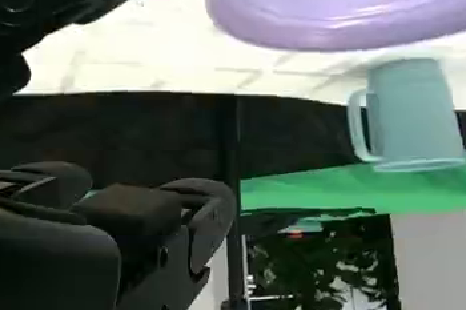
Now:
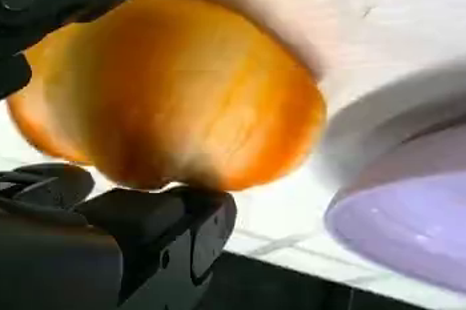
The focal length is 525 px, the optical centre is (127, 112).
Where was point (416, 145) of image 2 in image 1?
out of view
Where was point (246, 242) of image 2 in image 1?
[149, 75]
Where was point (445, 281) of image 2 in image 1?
[293, 44]
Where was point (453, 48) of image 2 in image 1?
out of view
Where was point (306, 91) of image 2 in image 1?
out of view
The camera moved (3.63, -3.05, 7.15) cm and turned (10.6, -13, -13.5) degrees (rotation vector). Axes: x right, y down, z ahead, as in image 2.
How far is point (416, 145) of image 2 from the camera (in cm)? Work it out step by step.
In image 1: out of view, so can't triangulate
Depth by eye ≈ 16.0 cm
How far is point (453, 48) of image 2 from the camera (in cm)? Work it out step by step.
In image 1: out of view, so can't triangulate
Depth by eye ≈ 13.6 cm
